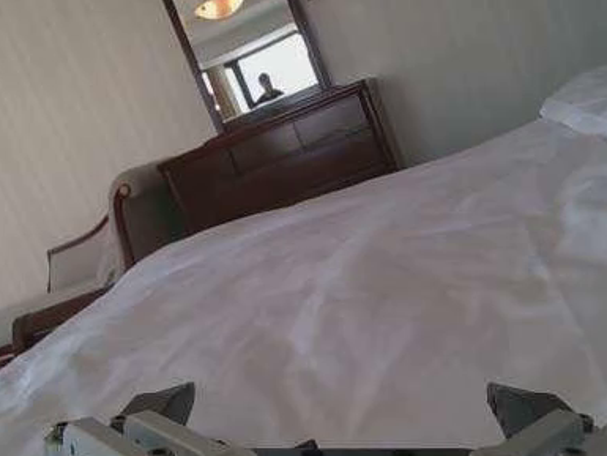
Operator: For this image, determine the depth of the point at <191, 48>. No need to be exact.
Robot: The point at <191, 48> sits about 351 centimeters away.
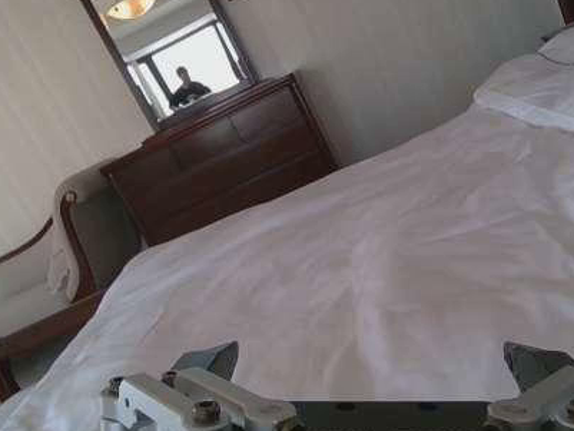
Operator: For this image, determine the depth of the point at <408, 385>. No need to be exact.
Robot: The point at <408, 385> sits about 53 centimeters away.
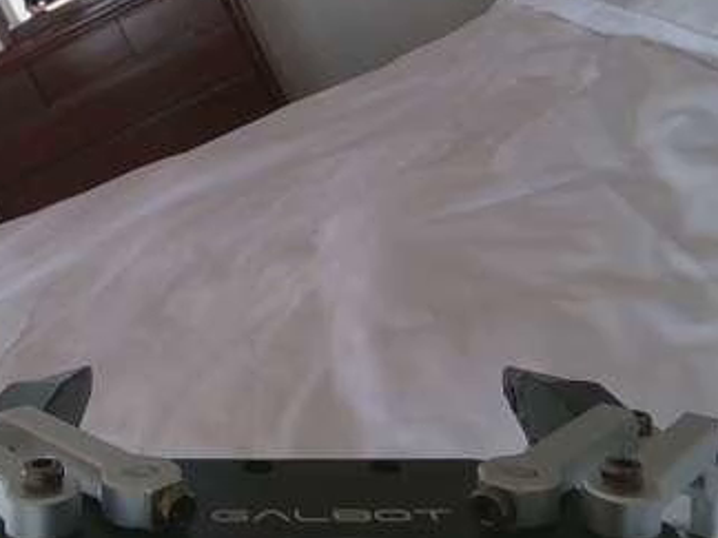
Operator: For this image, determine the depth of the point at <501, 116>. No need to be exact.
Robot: The point at <501, 116> sits about 95 centimeters away.
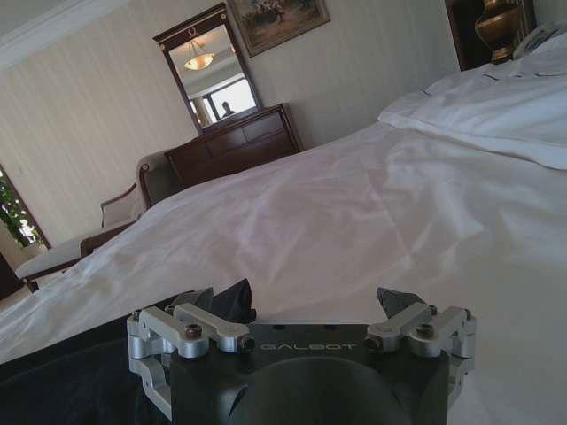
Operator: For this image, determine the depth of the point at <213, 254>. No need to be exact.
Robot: The point at <213, 254> sits about 60 centimeters away.
